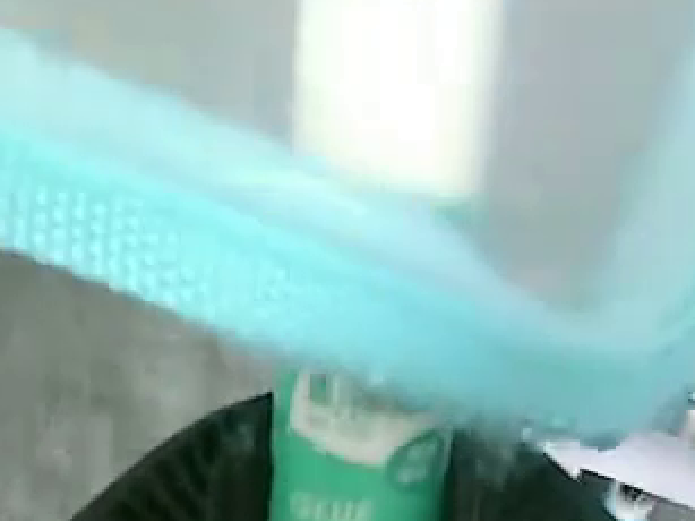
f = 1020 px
**Question:** depth from camera for pixel (150, 39)
I need it in cm. Return JSON.
**Answer:** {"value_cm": 19.0}

**Question:** With pixel (379, 383) as zero, what's the depth of pixel (173, 26), in cm? Return JSON.
**Answer:** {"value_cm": 7.7}

**Question:** Taking pixel (290, 515) as the reference, how far behind it is pixel (524, 125) in depth, in cm? Return JSON.
**Answer:** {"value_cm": 7.4}

**Question:** Range to pixel (408, 465), in cm? Return JSON.
**Answer:** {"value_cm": 11.4}

**Question:** How much distance separates the camera from pixel (290, 383), in cm? Return JSON.
**Answer:** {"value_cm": 11.7}

